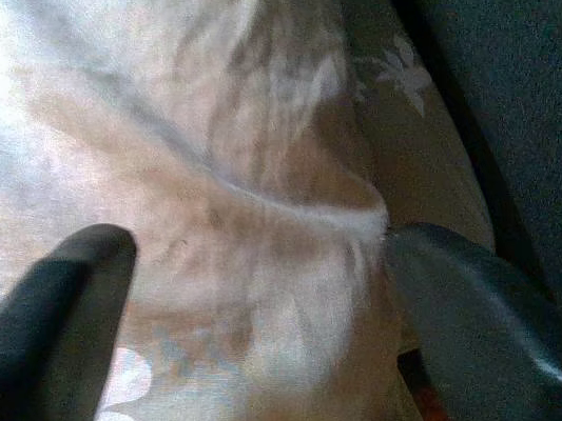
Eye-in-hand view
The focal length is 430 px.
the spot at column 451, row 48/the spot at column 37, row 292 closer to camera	the spot at column 37, row 292
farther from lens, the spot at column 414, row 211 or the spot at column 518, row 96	the spot at column 414, row 211
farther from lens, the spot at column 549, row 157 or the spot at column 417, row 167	the spot at column 417, row 167
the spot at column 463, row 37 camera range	25 centimeters
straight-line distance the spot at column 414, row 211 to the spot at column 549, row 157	8 centimeters
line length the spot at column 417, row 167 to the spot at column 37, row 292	25 centimeters
